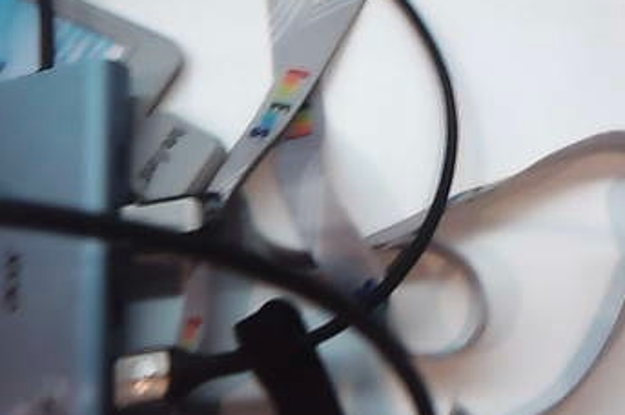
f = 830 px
Suppose the image is mirrored top-to-bottom; is the lanyard at <316, 28> then positioned lower in it than the grey hub at <26, 273>?
=> Yes
Compared with the grey hub at <26, 273>, which side edge of the frame is the lanyard at <316, 28> closer to, right or left?
=> Right
If a cursor that belongs on the grey hub at <26, 273> sat on the lanyard at <316, 28> instead, which way would it be off, right or left?
=> Right
